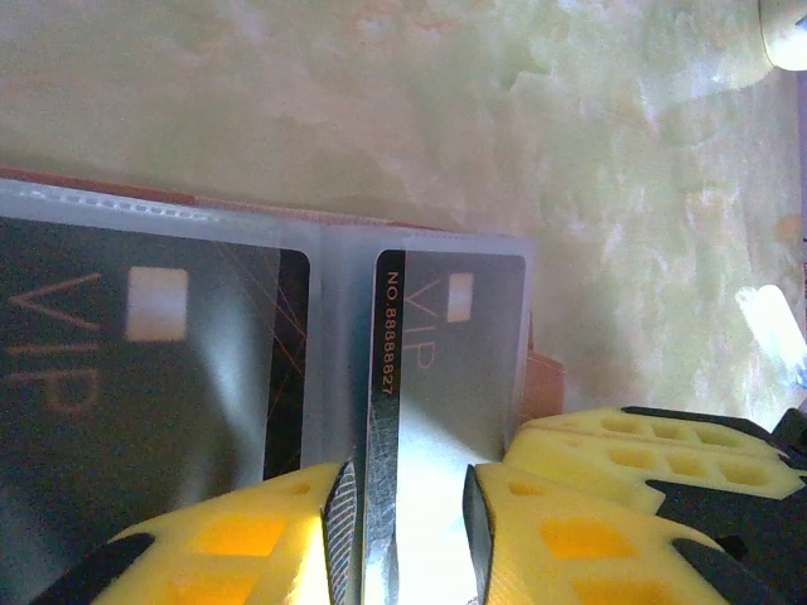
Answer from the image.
Q1. Suppose the black VIP credit card located at column 153, row 349 gets nudged to the left in the picture; would it end up more centred?
A1. No

Q2. When the black VIP credit card located at column 153, row 349 is dragged toward the photo's centre, which side of it trails, right or left?
A2. Left

Q3. Moving straight at a fixed speed, which of the black VIP credit card located at column 153, row 349 or the grey credit card located at column 449, row 308 would take the camera fewer seconds to touch?
A3. The black VIP credit card

Q4. In a re-render with exponential distance fog, which would show weaker contrast, the grey credit card located at column 449, row 308 or the black VIP credit card located at column 153, row 349?
A4. The grey credit card

